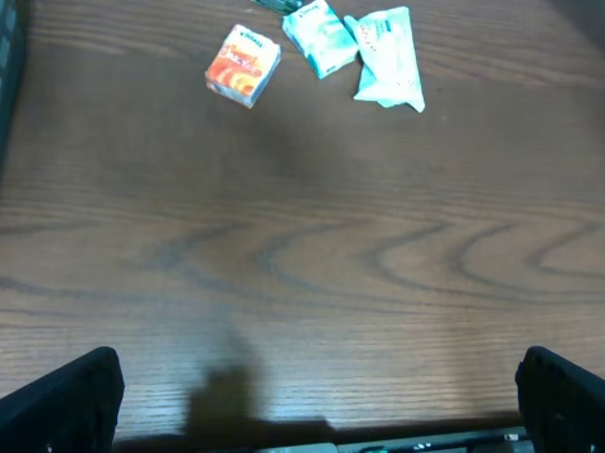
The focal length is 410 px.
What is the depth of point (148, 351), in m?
0.371
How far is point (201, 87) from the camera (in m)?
0.432
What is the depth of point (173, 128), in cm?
41.8
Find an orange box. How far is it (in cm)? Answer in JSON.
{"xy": [250, 55], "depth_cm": 42.1}
